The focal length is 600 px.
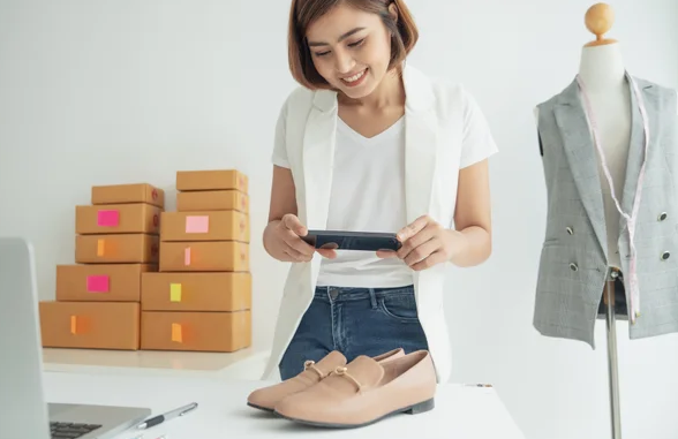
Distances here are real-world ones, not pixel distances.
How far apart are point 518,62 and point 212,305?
1398mm

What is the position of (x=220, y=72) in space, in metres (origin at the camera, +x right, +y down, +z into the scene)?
(-0.49, -0.61, 2.42)

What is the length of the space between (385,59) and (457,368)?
4.41 feet

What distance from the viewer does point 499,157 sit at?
2162mm

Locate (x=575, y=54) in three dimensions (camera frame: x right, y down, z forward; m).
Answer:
(0.84, -0.59, 2.18)

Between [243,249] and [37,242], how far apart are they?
3.47 feet

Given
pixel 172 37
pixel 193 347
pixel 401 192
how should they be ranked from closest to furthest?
pixel 401 192 → pixel 193 347 → pixel 172 37

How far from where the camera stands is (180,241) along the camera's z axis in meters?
2.09

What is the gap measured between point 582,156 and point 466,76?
0.78m

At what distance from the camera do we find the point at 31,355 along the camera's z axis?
458 mm

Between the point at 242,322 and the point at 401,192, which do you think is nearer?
the point at 401,192

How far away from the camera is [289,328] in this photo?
111 centimetres

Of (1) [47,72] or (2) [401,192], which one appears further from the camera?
(1) [47,72]

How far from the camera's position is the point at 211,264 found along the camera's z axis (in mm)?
2061

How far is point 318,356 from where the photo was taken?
1.08 metres

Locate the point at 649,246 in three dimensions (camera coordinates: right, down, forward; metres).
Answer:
(0.76, 0.06, 1.50)

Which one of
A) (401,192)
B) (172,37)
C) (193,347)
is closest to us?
(401,192)

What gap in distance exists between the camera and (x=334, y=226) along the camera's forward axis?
1.21m

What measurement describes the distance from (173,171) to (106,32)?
0.72m

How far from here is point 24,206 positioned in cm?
261

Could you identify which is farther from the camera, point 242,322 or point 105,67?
point 105,67

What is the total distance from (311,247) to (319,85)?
390 mm

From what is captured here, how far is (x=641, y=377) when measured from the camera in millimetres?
2059
